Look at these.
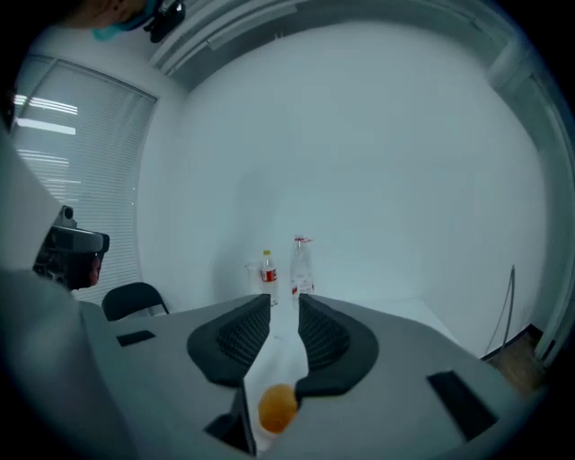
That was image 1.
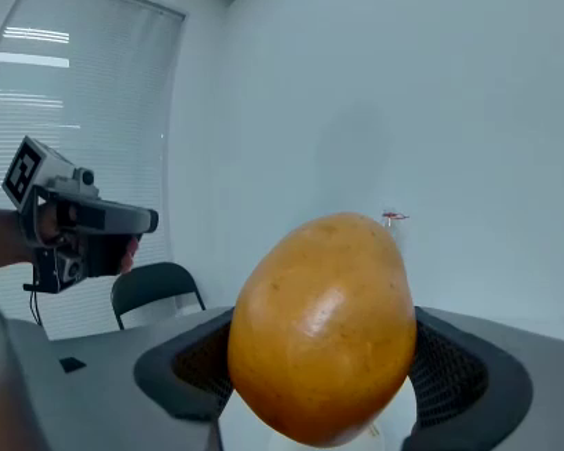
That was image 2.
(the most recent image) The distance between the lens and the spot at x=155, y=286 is 104.9 cm.
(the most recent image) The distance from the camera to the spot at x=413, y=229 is 51.1 cm.
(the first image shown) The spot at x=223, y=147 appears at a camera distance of 70.8 cm.
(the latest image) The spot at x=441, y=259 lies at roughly 46.5 cm from the camera.
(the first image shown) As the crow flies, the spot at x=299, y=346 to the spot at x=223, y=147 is 100.7 cm.
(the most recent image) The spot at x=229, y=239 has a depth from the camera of 111.7 cm.
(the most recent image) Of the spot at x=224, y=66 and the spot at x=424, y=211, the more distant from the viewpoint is the spot at x=224, y=66.
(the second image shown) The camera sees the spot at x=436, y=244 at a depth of 47.3 cm.
